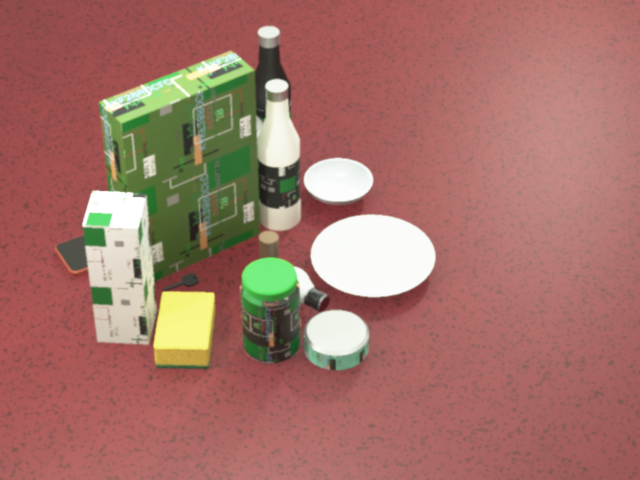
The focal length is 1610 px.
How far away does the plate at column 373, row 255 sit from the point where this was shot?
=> 2.25 meters.
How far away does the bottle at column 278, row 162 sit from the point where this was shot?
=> 2.22 meters.
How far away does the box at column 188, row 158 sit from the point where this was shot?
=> 2.12 meters.
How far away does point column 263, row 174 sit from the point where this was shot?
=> 2.24 meters.
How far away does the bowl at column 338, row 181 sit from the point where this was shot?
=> 2.38 meters.
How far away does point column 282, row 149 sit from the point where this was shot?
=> 2.21 meters.
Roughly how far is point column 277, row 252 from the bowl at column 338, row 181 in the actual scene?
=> 0.23 meters.
